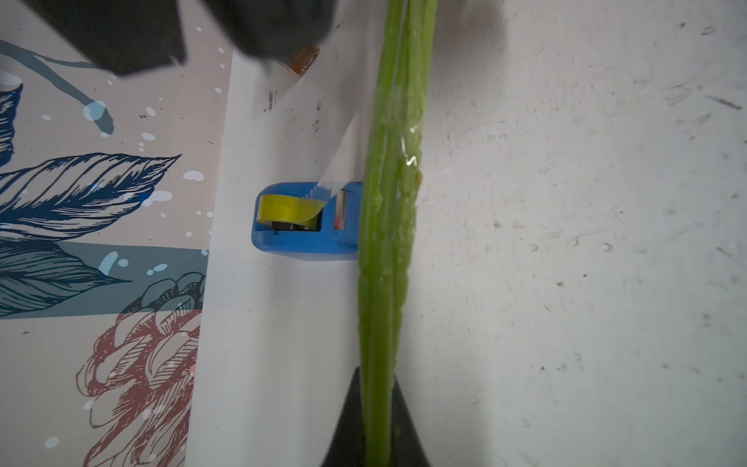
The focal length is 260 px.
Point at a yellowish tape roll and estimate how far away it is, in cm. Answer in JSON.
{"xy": [281, 208], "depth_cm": 19.2}
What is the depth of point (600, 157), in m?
0.128
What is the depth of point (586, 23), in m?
0.140
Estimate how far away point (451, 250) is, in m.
0.166
